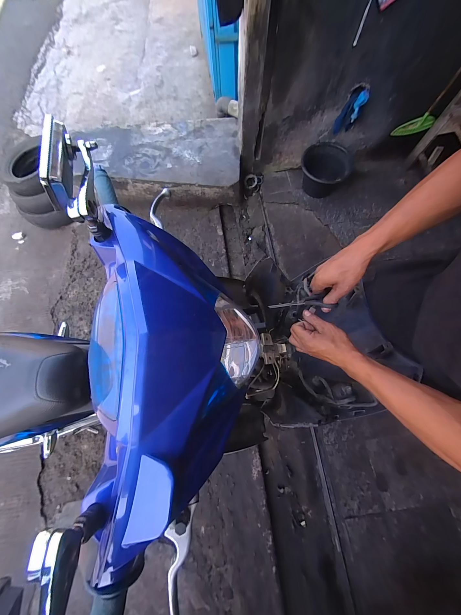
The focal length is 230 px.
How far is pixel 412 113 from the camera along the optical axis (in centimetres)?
119.7

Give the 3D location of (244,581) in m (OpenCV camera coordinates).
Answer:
(0.062, 1.185, 0.979)

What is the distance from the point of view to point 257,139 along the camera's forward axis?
1241 mm

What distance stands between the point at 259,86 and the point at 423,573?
7.192 feet

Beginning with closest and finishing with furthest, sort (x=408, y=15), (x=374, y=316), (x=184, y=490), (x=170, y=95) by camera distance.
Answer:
(x=184, y=490), (x=374, y=316), (x=408, y=15), (x=170, y=95)

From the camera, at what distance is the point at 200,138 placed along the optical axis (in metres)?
1.37

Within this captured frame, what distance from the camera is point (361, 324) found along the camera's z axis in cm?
55.0

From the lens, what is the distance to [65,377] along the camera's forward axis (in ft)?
1.86

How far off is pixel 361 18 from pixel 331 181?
0.56 metres

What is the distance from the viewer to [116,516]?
215 millimetres

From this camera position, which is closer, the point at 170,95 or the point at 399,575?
the point at 399,575

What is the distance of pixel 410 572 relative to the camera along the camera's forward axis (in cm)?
94.0

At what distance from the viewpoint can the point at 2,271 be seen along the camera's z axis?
1.54 m

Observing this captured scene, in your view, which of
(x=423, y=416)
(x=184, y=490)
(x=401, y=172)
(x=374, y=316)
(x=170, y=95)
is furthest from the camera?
(x=170, y=95)

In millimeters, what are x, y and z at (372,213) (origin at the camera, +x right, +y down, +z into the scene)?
(854, -566, 1362)

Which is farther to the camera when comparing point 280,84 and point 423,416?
point 280,84

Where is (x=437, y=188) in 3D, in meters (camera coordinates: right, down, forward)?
(0.309, -0.177, 0.338)

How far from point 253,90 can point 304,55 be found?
0.23 meters

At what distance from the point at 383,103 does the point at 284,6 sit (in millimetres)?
664

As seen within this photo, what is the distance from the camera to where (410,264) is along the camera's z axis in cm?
49.1

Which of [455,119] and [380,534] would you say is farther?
[455,119]

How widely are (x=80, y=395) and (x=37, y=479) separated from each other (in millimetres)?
972

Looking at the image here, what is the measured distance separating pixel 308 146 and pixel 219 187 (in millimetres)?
588
